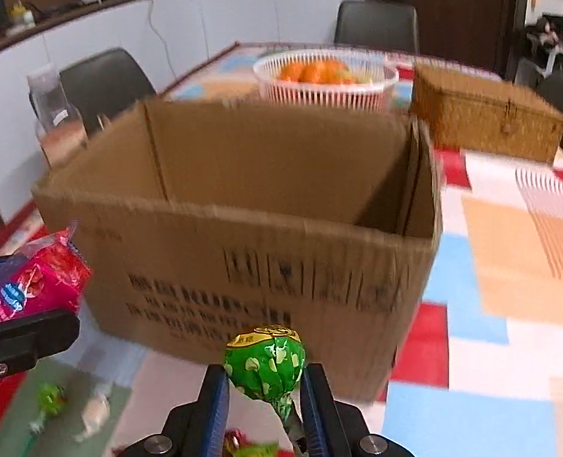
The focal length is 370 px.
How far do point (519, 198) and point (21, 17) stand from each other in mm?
1639

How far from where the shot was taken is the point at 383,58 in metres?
0.969

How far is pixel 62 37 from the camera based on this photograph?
0.946 metres

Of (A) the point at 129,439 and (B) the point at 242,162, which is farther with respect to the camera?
(B) the point at 242,162

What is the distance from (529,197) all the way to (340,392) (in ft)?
1.315

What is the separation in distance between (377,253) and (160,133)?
0.240 metres

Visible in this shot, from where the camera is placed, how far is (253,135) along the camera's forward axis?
0.942 feet

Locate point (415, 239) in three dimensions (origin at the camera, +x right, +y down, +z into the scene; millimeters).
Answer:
(82, 5, 217)

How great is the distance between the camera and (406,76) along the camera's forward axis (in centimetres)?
82.8

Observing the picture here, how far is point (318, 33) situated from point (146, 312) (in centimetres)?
192.8

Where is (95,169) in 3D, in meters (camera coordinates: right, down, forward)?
(-0.137, -0.048, 0.249)

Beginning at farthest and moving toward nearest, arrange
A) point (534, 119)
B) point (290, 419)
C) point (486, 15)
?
point (486, 15), point (534, 119), point (290, 419)

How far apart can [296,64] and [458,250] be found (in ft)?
1.609

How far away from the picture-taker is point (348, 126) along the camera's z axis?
0.262 m

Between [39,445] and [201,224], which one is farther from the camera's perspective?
[39,445]

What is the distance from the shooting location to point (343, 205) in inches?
11.96

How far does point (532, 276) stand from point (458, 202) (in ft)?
0.440

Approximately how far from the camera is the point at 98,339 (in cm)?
28.1

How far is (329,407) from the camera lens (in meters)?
0.083

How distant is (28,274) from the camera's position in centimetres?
11.2

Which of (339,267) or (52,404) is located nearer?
(339,267)

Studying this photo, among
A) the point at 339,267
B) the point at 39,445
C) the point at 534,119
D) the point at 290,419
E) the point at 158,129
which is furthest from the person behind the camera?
the point at 534,119

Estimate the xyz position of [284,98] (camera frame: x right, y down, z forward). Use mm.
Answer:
(6, -206, 560)
